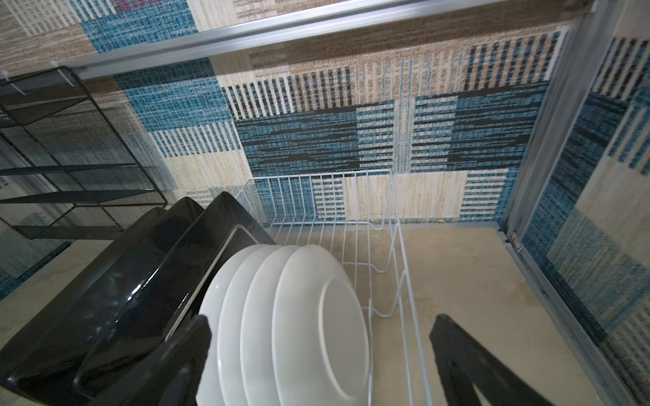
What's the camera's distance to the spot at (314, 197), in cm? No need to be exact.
55
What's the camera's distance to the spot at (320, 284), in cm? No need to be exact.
25
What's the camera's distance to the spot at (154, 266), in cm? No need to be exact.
26
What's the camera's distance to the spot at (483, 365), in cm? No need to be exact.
7
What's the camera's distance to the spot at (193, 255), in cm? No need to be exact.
24
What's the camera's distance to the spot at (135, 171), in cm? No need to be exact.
55
